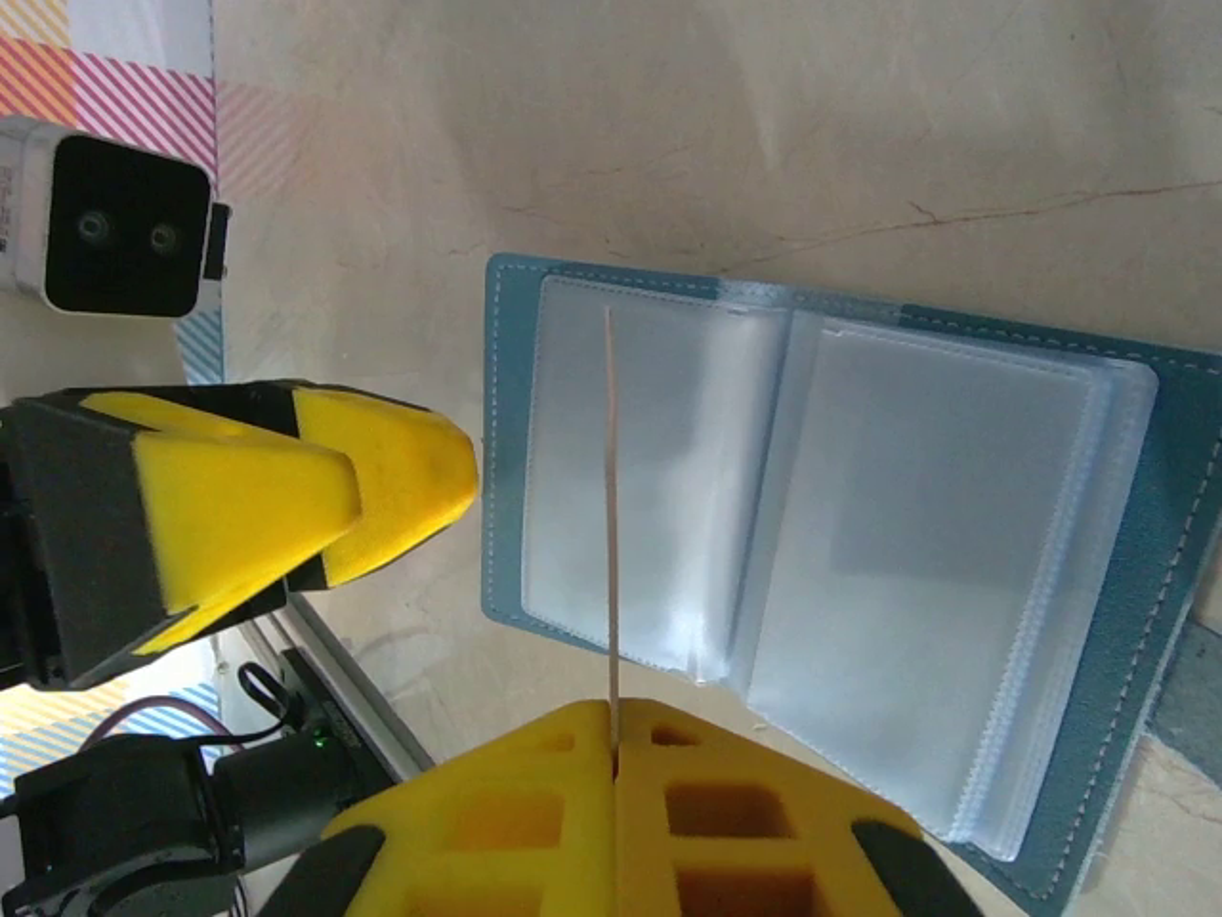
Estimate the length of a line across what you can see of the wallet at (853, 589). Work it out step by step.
Real size: about 15.2 cm
Endpoints: (486, 528), (1173, 643)
Size in pixels = sqrt((1173 - 486)^2 + (643 - 528)^2) = 697 px
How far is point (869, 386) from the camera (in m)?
0.15
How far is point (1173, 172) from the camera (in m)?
0.12
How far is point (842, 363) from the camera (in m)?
0.15
